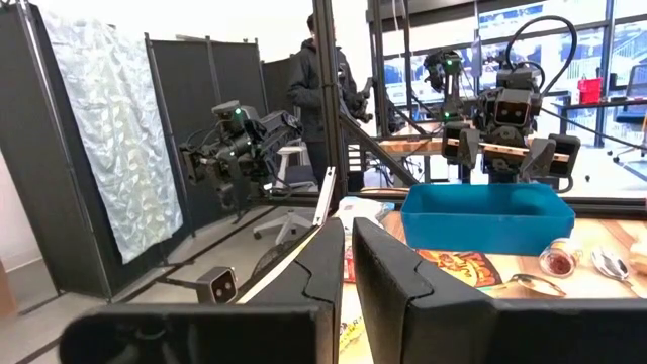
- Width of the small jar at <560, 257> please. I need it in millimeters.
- 56 millimetres.
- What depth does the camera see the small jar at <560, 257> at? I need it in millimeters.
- 434 millimetres.
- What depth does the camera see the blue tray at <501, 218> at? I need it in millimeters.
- 485 millimetres.
